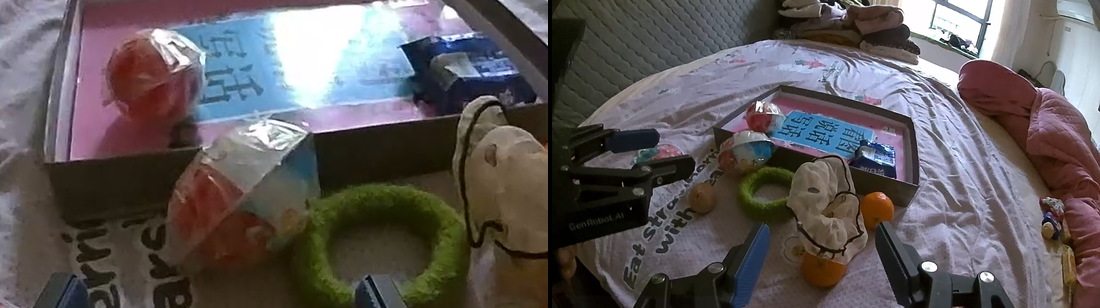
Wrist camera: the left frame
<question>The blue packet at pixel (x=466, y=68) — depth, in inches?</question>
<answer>Around 11.6 inches.</answer>
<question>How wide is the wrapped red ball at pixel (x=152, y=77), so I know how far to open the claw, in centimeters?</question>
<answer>I'd say 5.0 centimeters.</answer>
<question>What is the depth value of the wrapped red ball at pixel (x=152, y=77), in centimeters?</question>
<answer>I'd say 26.1 centimeters.</answer>
